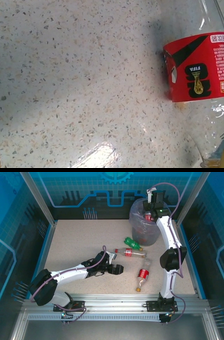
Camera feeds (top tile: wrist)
Query: If the jaws kept going straight ahead, would they pass within 4cm of the red-labelled bottle seen at (200, 73)? Return JSON.
Result: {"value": false}
Query: How far is it, along the gripper's heading, from the fingertips to the red-labelled bottle seen at (200, 73), in cm? Return JSON.
Result: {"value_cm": 12.8}
